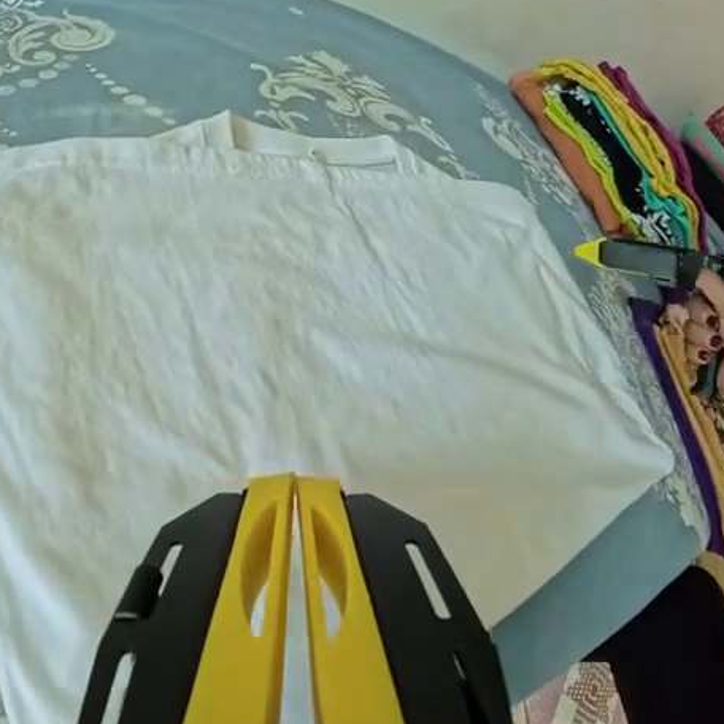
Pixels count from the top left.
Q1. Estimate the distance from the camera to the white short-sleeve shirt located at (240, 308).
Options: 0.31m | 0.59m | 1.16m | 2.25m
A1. 0.31m

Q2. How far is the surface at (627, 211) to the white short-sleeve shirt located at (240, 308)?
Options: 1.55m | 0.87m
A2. 0.87m

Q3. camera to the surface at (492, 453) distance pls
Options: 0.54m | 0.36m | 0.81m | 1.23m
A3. 0.36m

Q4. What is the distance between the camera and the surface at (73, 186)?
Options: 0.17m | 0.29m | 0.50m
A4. 0.29m

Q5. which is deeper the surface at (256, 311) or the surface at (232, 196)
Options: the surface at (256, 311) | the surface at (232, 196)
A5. the surface at (232, 196)

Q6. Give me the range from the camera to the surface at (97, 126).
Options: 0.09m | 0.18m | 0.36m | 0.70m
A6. 0.36m

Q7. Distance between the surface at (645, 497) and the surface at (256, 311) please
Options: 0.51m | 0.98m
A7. 0.51m

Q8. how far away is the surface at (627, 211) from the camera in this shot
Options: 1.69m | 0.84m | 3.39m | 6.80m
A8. 0.84m

